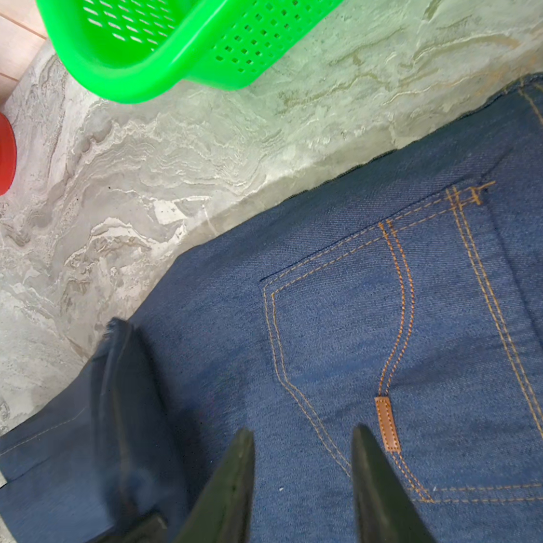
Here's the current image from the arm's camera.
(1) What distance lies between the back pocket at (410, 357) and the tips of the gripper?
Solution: ~11.4 centimetres
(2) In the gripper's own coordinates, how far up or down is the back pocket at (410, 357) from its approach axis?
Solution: 4.4 centimetres down
